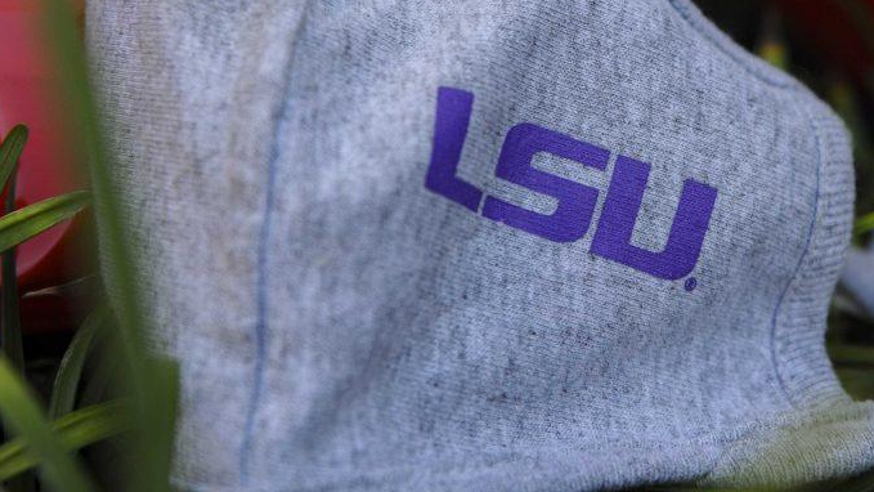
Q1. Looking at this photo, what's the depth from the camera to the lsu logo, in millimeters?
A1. 302 mm.

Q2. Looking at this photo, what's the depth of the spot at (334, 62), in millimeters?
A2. 288 mm.

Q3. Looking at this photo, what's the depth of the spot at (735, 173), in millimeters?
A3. 317 mm.

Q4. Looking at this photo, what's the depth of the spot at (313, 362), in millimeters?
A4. 273 mm.

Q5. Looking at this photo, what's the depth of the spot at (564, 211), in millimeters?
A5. 302 mm.

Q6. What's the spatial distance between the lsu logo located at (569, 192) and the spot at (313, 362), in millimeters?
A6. 55 mm.

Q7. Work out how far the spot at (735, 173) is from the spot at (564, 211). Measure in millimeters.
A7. 35 mm.

